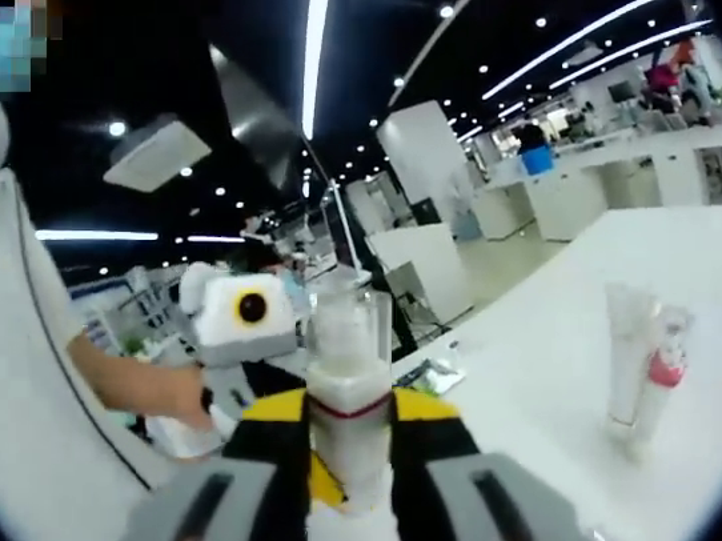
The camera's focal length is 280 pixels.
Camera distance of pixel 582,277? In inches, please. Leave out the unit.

19.8

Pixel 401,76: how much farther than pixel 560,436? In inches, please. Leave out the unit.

120.9

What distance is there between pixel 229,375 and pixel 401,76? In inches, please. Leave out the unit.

169.1

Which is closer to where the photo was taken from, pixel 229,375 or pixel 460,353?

pixel 229,375

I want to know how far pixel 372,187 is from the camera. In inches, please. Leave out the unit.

203.9

